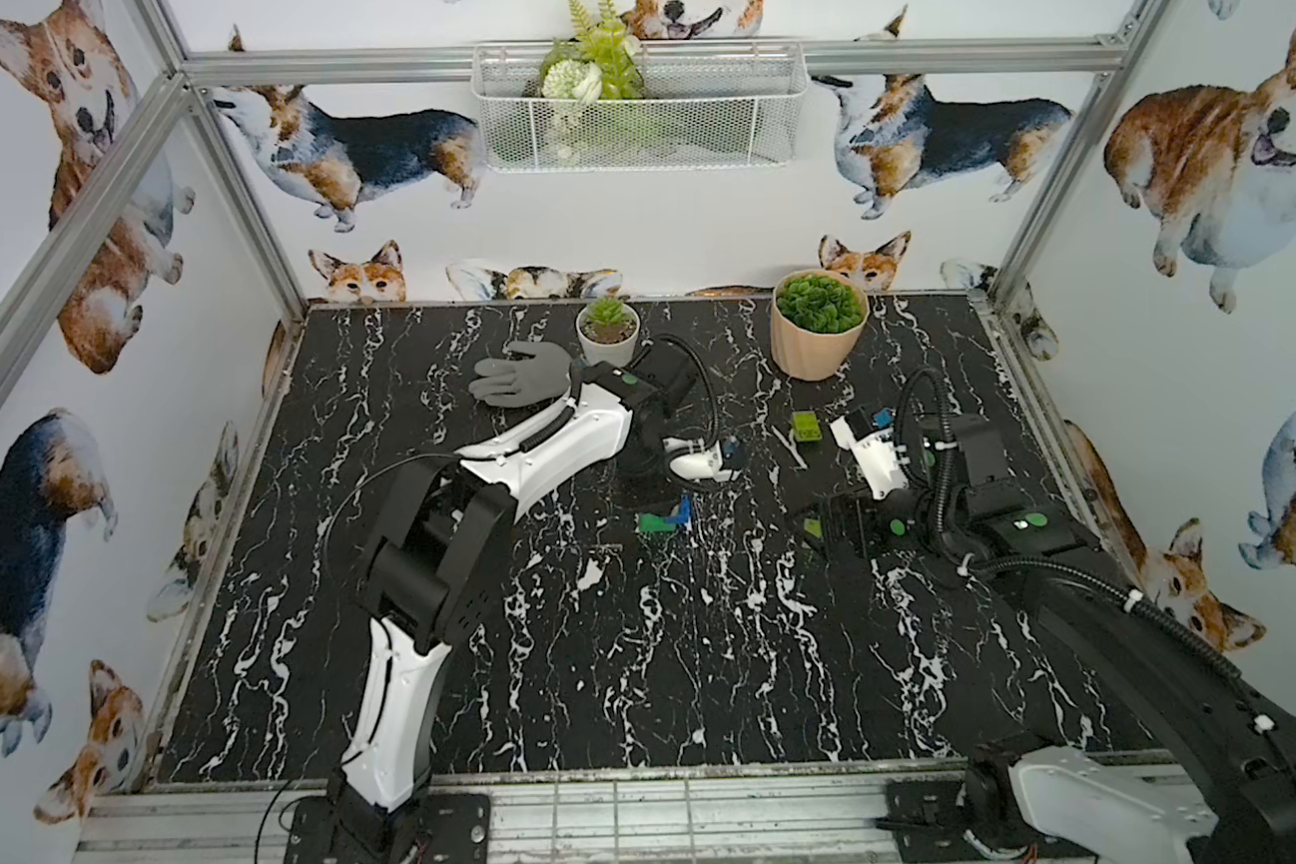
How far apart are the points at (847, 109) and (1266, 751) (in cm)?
84.2
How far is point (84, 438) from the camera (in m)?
0.77
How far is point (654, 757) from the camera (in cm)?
80.4
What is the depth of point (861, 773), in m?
0.81
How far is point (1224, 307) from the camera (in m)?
0.84
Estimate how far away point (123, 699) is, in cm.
82.6
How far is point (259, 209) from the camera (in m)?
1.11
